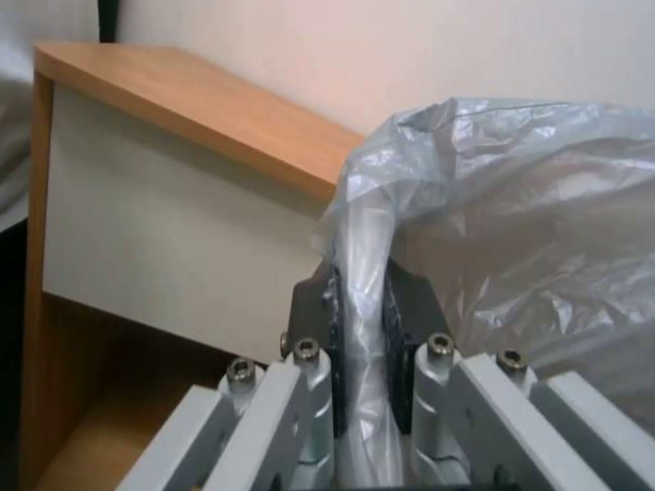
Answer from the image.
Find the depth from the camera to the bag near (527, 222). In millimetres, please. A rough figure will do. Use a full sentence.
The bag near (527, 222) has a depth from the camera of 159mm.
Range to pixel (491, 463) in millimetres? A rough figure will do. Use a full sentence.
From the look of it, pixel (491, 463) is 75mm from the camera.
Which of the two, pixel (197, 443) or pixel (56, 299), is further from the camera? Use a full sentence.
Between pixel (197, 443) and pixel (56, 299), the one lying at greater depth is pixel (56, 299).
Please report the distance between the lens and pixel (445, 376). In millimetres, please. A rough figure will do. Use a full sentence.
The camera depth at pixel (445, 376) is 92mm.
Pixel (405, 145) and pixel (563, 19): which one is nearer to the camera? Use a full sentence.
Measured from the camera, the closer of pixel (405, 145) and pixel (563, 19) is pixel (405, 145).
